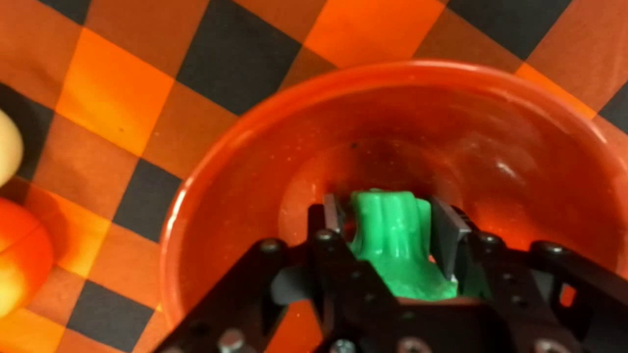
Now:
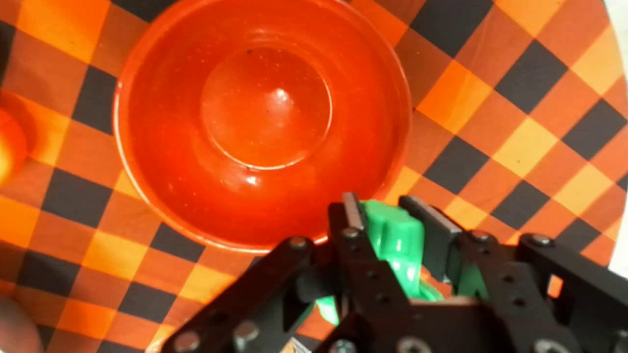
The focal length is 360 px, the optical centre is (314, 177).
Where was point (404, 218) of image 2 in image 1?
moved
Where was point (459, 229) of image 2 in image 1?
on the gripper
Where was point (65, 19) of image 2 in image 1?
[116, 101]
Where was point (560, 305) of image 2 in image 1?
on the gripper
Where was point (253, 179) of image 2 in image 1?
hidden
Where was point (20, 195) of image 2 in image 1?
[43, 309]
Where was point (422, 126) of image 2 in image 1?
hidden
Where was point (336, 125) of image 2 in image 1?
hidden
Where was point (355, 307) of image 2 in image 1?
on the gripper
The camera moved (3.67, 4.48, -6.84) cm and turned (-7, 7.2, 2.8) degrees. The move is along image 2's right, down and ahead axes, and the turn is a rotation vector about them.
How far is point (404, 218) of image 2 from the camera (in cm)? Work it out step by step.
Same point in image 1: it moved, so can't triangulate
Depth by eye ≈ 14.9 cm
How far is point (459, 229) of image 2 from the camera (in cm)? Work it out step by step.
Same point in image 1: it moves with the camera, so can't triangulate
Depth by eye ≈ 13.1 cm
